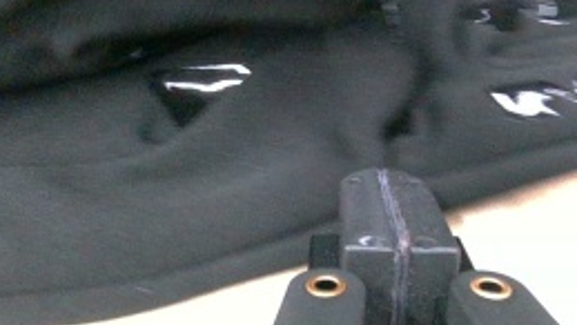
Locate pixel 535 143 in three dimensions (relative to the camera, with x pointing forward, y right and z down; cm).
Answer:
(12.4, 6.6, -0.5)

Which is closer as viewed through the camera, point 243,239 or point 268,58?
point 243,239

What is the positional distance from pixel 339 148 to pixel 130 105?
6.5 centimetres

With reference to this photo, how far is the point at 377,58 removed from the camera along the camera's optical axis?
5.47 inches

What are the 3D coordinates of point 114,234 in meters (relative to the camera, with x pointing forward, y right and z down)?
(0.132, -0.046, 0.019)

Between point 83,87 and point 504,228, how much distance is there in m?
0.127

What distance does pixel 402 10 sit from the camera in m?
0.150

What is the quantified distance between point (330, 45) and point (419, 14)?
0.098 ft

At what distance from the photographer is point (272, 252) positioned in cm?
11.2

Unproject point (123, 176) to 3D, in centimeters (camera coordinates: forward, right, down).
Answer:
(13.9, -4.6, 0.4)

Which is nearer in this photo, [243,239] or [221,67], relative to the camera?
[243,239]

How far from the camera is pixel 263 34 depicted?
146mm

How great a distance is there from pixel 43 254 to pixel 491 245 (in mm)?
115

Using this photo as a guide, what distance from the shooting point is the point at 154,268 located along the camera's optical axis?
5.02 inches

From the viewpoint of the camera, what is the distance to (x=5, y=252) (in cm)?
13.9

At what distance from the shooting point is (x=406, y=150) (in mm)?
118

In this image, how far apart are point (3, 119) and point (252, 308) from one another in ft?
0.355

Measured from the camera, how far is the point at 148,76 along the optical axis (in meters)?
0.151

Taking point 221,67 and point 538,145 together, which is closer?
point 538,145

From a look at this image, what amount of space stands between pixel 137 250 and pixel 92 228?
1.5 centimetres

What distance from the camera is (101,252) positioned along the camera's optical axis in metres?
0.131
